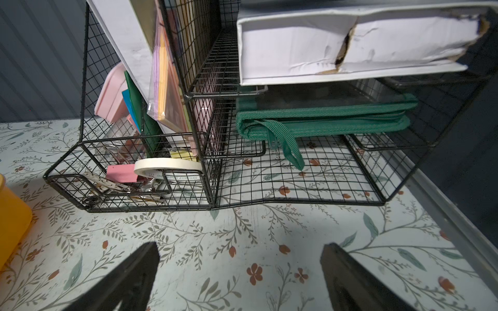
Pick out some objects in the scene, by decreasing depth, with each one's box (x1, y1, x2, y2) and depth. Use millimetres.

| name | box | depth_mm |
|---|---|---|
| green folder | [125, 71, 162, 158] | 250 |
| pink sticky note pad | [106, 164, 138, 183] | 248 |
| pink plastic container | [94, 62, 129, 123] | 243 |
| masking tape roll | [134, 158, 202, 182] | 189 |
| green zipper pouch | [236, 89, 418, 170] | 166 |
| white cardboard box | [237, 0, 498, 86] | 125 |

